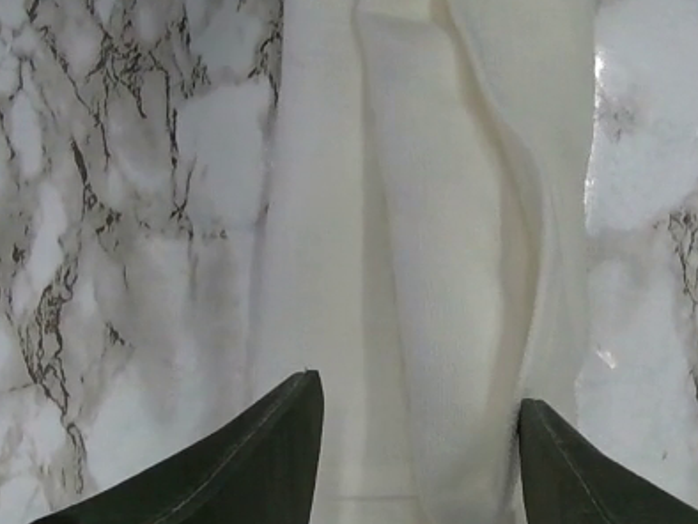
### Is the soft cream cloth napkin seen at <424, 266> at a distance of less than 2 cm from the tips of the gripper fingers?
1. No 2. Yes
1.

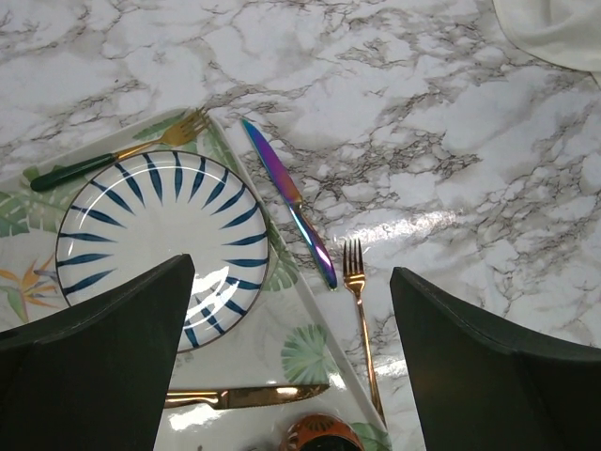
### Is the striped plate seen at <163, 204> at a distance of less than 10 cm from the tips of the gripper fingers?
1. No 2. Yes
1.

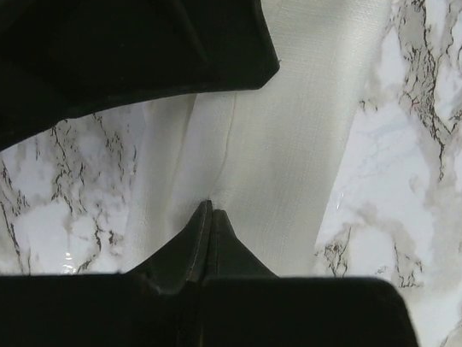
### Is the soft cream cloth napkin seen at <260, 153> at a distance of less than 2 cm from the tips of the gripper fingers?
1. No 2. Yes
1.

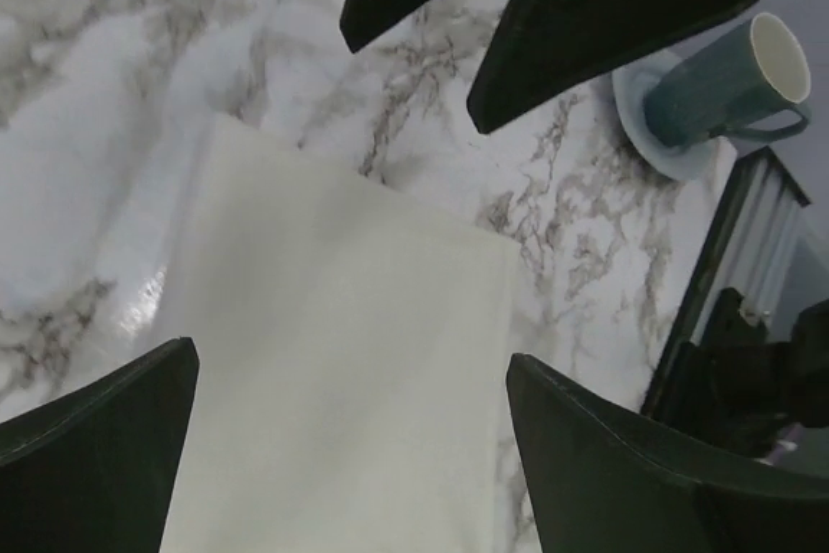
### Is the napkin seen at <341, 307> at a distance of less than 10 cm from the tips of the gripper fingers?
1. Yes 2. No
2.

